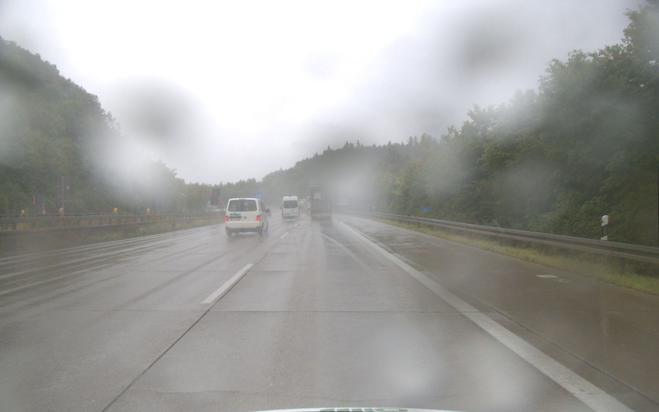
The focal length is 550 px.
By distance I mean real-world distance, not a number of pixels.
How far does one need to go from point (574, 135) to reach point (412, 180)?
129ft

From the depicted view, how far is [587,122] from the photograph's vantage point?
73.8ft

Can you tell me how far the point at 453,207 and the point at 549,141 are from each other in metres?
16.2

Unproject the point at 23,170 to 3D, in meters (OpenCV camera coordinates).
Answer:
(-39.41, -3.94, 70.13)

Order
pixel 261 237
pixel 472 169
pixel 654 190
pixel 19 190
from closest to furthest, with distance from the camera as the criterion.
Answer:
pixel 654 190 → pixel 261 237 → pixel 472 169 → pixel 19 190

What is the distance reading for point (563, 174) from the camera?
24872mm

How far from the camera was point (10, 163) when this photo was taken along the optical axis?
70.1 m

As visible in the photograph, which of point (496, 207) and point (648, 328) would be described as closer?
point (648, 328)

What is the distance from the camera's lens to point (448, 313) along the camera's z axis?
26.2ft

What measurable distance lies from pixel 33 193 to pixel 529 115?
64965mm

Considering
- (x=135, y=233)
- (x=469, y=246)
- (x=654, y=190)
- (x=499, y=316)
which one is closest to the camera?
(x=499, y=316)

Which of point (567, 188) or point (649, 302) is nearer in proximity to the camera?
point (649, 302)

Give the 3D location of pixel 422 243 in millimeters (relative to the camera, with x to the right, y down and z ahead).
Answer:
(5694, 2499, 35959)

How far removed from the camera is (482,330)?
7088 millimetres

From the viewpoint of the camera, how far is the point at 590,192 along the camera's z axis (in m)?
23.3

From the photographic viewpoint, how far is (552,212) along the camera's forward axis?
24115 millimetres

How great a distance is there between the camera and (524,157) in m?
28.2

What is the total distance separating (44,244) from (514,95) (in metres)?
29.7

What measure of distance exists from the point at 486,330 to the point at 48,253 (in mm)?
18509

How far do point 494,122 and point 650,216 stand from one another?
54.7ft

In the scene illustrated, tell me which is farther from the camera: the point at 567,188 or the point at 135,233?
the point at 135,233

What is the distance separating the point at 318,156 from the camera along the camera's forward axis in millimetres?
67013

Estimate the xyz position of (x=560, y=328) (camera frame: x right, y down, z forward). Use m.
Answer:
(2.90, 1.54, 7.12)
